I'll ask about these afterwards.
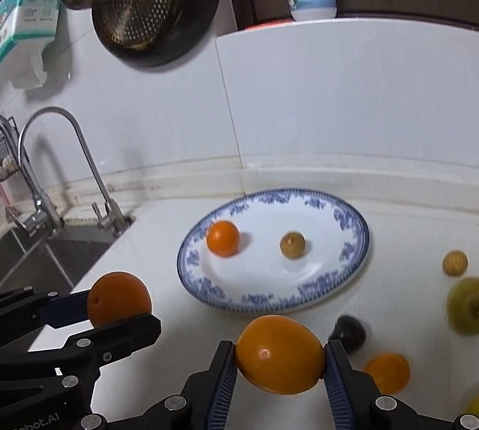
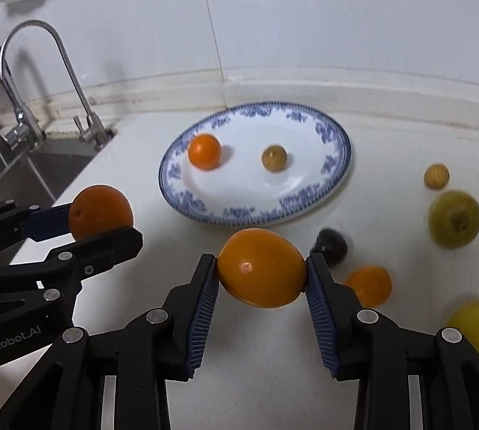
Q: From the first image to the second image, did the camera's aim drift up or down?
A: Down
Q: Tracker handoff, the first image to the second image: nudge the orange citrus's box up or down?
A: Up
